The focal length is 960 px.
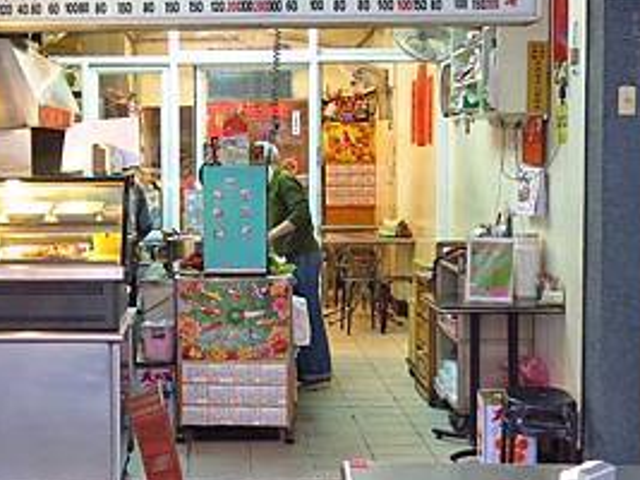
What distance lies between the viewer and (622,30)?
425 cm

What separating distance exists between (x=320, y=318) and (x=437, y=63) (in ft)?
6.81

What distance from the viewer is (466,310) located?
5.30 meters

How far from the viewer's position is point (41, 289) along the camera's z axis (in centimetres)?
412

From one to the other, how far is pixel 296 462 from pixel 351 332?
367cm

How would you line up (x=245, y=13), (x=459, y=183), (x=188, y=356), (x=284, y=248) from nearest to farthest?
1. (x=245, y=13)
2. (x=188, y=356)
3. (x=284, y=248)
4. (x=459, y=183)

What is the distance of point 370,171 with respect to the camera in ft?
33.2

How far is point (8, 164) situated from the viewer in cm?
524

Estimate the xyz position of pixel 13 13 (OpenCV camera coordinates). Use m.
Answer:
(-1.36, -1.01, 4.08)

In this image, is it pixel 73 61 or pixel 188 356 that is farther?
pixel 73 61

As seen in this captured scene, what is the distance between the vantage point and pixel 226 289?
522cm

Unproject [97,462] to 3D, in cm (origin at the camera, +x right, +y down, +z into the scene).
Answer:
(-99, 99, 421)

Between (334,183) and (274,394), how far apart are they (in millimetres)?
5009

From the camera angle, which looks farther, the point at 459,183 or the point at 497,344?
the point at 459,183

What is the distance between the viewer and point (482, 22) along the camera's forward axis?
4.29 m

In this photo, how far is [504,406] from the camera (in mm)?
4668

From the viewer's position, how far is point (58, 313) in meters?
4.15

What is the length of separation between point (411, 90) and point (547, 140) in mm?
3947

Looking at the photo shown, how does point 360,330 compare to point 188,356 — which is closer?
point 188,356

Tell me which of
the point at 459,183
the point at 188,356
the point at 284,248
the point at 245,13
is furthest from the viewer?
the point at 459,183

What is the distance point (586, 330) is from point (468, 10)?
1.52 metres

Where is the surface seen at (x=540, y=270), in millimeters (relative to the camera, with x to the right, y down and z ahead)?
(1202, 160, 5512)

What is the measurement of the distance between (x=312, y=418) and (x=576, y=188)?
2.14 metres
